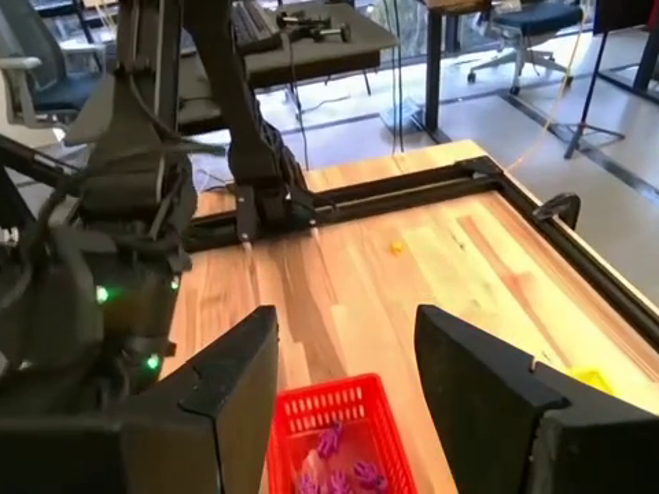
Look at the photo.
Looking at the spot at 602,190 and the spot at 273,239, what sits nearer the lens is the spot at 273,239.
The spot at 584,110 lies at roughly 2564 mm from the camera.
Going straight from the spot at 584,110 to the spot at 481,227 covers 2365 mm.
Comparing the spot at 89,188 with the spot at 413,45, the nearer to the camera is the spot at 89,188.
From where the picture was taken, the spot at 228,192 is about 815 mm away.
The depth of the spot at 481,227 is 675 mm.
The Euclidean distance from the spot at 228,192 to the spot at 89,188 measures 513 mm.
